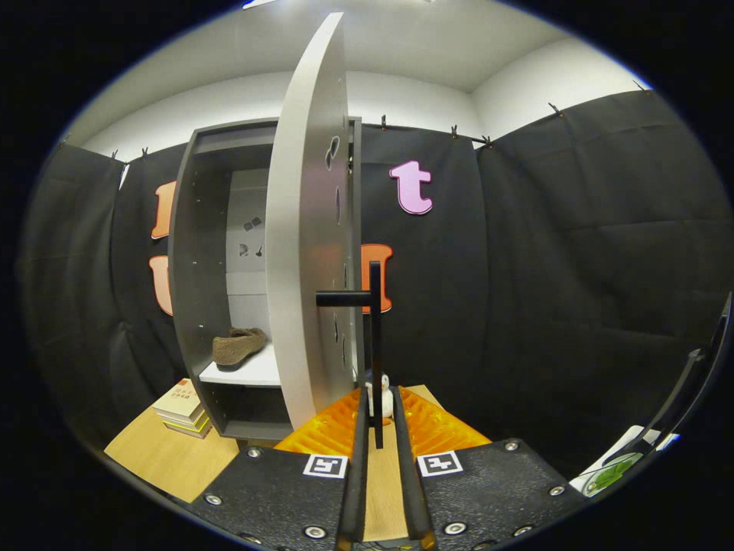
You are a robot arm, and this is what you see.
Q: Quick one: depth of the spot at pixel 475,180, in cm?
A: That's 95.7 cm.
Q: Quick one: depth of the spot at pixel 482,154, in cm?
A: That's 95.8 cm.
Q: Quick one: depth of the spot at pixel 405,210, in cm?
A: That's 91.2 cm.
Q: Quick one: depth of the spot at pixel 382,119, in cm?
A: That's 86.9 cm.
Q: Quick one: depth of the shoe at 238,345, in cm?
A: That's 46.2 cm.
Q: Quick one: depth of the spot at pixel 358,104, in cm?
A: That's 93.4 cm.
